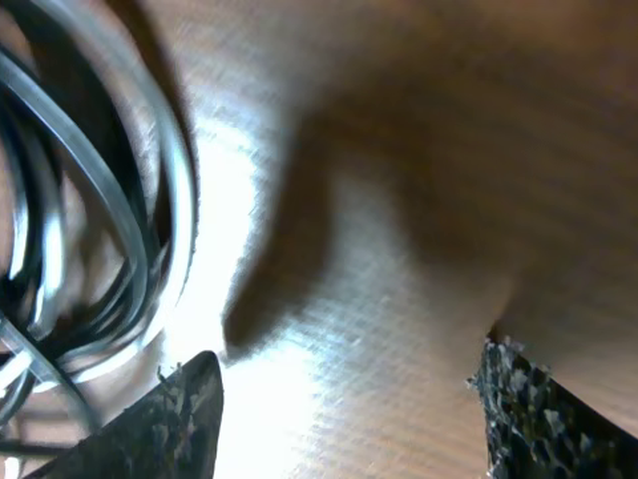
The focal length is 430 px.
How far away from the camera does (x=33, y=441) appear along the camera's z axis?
0.13 metres

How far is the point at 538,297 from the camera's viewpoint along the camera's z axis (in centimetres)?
8.7

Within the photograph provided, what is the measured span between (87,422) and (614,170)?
14.2 cm

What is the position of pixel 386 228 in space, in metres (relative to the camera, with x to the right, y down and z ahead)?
(0.013, -0.002, 0.085)

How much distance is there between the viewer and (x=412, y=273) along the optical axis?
0.09 m

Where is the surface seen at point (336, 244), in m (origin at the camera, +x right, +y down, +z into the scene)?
(0.004, 0.001, 0.089)

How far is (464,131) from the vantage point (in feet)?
0.25

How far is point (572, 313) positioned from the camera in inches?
3.44

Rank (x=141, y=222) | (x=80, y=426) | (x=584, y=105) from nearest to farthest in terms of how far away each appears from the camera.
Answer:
(x=584, y=105) < (x=141, y=222) < (x=80, y=426)

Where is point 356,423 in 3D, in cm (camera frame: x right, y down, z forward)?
(1.0, 4.7, 11.0)

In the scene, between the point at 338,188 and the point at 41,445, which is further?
the point at 41,445

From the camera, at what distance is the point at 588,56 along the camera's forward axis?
0.220 ft

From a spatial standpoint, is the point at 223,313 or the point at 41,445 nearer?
the point at 223,313

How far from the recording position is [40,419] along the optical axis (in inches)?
4.88

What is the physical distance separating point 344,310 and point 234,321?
0.03 m

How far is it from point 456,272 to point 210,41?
0.06m

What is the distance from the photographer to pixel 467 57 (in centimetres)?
7.0

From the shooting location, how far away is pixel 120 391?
117mm

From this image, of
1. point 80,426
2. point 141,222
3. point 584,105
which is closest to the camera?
point 584,105

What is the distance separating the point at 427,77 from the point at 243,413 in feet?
0.30

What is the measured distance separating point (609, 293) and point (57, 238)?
0.381 feet
